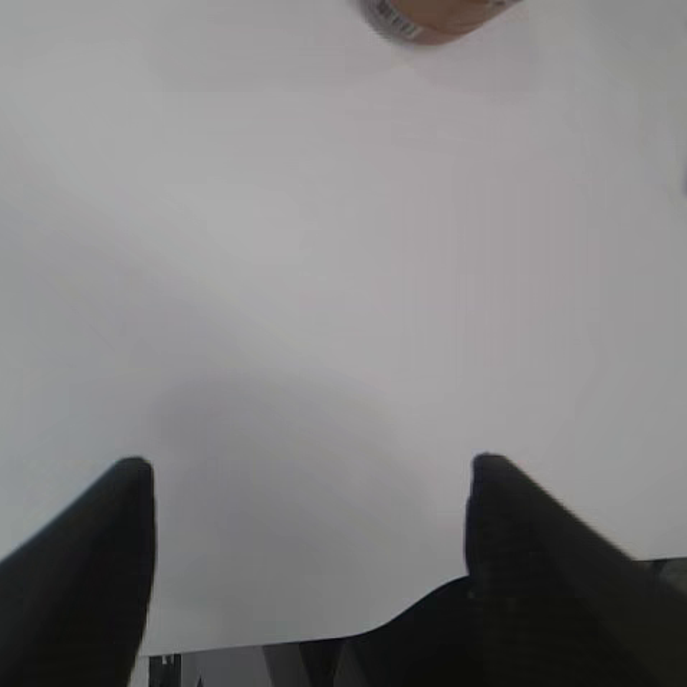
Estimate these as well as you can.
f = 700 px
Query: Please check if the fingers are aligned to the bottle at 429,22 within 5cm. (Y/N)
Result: N
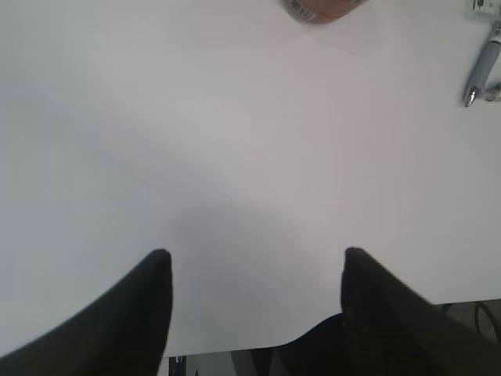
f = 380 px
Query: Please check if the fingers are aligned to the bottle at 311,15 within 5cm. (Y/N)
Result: N
